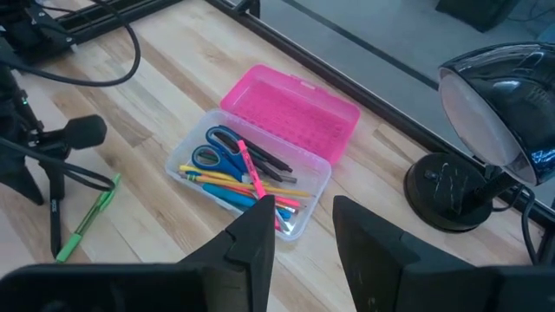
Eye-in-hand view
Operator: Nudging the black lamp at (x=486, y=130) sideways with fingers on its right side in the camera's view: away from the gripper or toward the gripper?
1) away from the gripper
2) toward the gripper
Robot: 2
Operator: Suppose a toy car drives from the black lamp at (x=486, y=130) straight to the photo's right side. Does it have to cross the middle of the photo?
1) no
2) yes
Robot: 1
